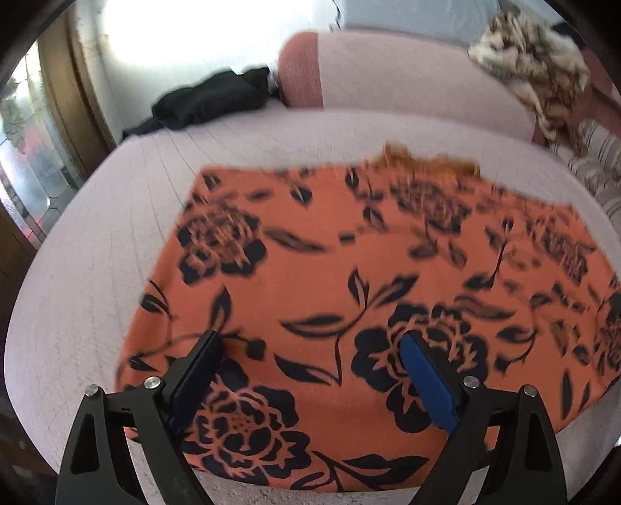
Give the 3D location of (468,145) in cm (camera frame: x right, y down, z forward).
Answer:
(27.9, -21.3, 30.9)

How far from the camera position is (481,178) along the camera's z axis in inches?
8.25

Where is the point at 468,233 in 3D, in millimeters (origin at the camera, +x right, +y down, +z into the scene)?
(126, -26, 158)

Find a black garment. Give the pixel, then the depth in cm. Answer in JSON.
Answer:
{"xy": [209, 101], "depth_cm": 36.9}

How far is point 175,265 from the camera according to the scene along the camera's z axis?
152 mm

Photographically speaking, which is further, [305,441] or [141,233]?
[141,233]

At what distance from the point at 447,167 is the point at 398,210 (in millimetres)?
123

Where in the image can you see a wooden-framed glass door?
(30, 166)

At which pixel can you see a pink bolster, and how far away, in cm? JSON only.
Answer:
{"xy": [388, 78], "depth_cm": 38.8}

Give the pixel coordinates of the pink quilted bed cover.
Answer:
(97,253)

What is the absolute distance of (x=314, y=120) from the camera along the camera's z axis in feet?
1.248

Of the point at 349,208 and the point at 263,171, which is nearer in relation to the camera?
the point at 349,208

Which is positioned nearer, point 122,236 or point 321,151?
point 122,236

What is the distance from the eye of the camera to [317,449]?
0.082 metres

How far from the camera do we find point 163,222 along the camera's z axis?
0.709 ft

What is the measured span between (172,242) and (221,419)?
133mm

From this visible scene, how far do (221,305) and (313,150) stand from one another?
9.60 inches

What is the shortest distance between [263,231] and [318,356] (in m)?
0.095

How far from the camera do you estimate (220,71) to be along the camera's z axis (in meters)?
0.392

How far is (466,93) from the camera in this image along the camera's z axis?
367 mm

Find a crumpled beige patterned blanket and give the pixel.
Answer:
(532, 65)

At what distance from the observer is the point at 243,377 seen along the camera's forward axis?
0.106m
